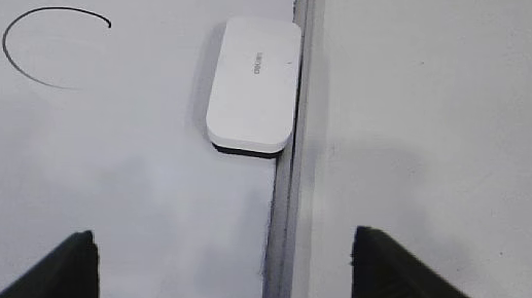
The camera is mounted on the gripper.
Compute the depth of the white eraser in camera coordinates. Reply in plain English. The depth is 355 millimeters.
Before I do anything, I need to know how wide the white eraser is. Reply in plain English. 61 millimeters wide.
